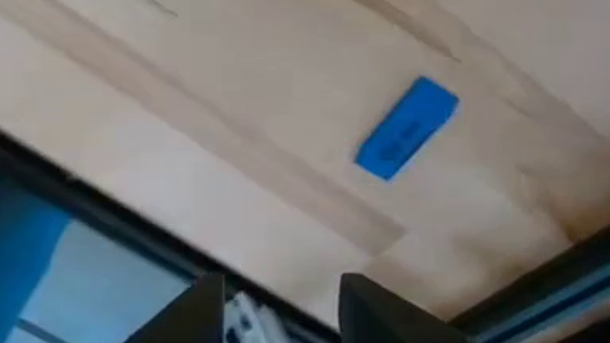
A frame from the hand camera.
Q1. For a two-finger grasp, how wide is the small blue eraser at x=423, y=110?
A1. about 2.1 centimeters

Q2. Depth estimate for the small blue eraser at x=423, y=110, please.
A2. about 22.7 centimeters

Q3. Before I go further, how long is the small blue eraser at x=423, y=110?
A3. about 5.1 centimeters

